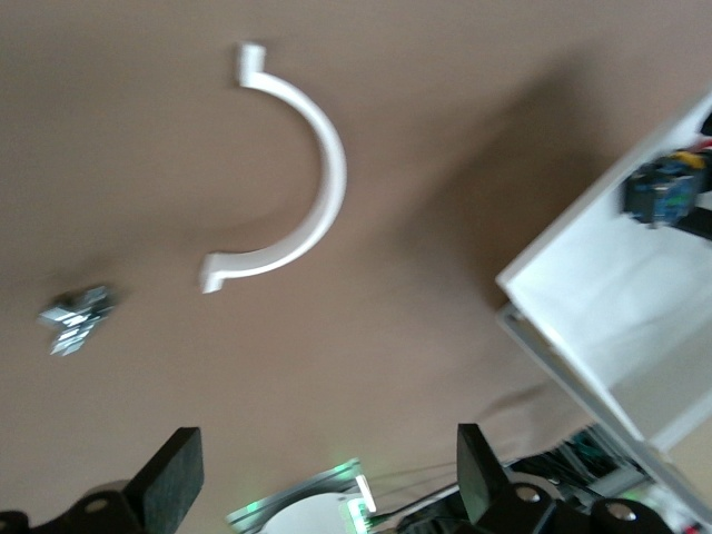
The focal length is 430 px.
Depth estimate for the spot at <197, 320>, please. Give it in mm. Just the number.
394
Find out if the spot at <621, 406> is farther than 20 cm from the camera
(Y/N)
Y
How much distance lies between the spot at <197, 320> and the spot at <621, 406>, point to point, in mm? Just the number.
429
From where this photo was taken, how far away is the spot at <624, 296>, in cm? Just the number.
39.9
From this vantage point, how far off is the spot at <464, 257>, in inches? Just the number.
18.8
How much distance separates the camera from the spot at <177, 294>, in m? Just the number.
0.371
